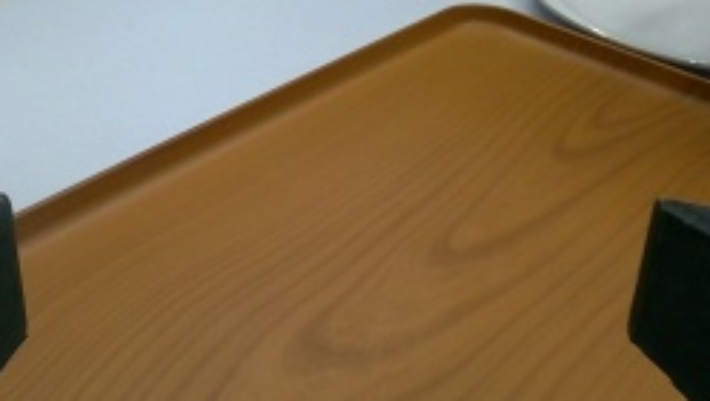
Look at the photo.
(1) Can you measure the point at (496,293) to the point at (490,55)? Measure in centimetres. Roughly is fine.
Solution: about 19 centimetres
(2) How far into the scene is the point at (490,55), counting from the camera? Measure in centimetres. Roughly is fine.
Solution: about 39 centimetres
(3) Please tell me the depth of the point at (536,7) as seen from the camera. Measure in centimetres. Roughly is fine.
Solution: about 46 centimetres
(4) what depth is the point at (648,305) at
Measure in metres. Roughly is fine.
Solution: about 0.10 metres
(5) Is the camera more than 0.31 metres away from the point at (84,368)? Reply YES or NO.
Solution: NO
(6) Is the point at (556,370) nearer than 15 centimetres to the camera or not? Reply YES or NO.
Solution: NO
